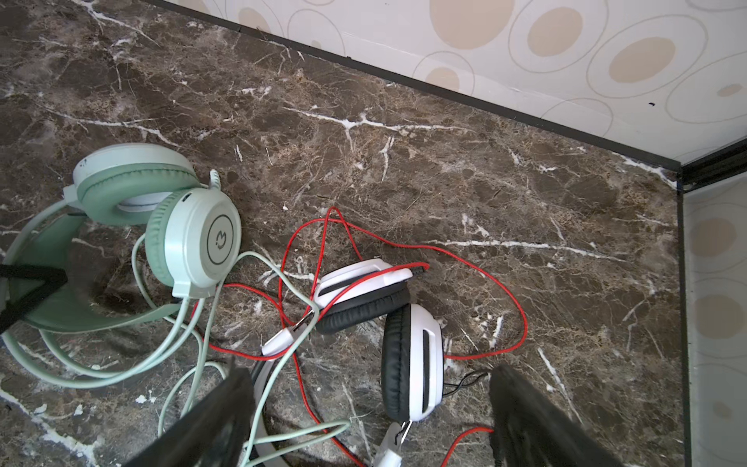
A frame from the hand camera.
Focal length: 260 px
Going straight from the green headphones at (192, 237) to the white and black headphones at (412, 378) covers 217 millimetres.
